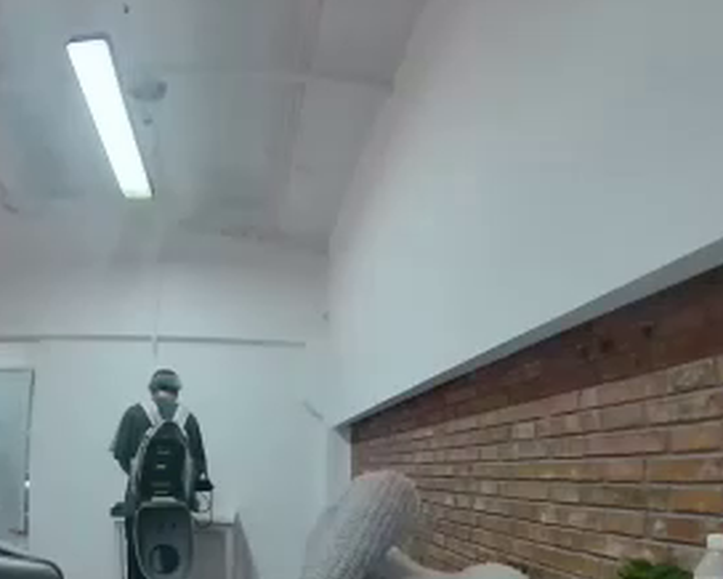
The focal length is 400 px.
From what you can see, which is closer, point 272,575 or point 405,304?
point 405,304

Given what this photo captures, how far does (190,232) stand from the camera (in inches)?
137.72

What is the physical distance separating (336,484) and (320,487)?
5.28 inches

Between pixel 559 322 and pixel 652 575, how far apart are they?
583mm

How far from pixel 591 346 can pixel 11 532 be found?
12.975 feet

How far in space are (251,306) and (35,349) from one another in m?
1.900

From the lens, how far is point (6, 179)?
2784 mm

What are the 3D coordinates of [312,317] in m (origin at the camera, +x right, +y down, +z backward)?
(-0.415, 0.228, -3.460)

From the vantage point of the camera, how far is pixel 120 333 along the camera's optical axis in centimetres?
299.0

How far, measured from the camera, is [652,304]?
811mm

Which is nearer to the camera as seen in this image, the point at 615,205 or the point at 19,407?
the point at 615,205

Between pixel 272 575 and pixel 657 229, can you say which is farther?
pixel 272 575

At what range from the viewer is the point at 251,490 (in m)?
2.723

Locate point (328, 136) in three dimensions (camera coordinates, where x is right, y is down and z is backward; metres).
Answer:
(-0.203, -1.016, -2.762)

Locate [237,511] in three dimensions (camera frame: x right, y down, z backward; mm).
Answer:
(-943, 1654, -2628)

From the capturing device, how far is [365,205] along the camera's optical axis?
2687 mm

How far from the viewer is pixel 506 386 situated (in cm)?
126.7

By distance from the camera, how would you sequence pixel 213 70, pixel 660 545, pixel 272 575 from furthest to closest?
pixel 272 575
pixel 213 70
pixel 660 545

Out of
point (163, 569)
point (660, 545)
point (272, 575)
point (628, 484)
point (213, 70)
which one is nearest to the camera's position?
point (660, 545)

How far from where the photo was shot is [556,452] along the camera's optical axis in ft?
3.224

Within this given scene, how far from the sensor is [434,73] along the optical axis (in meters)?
1.768

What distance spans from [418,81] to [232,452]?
269.5cm

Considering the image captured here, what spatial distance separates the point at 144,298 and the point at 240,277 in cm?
83.2
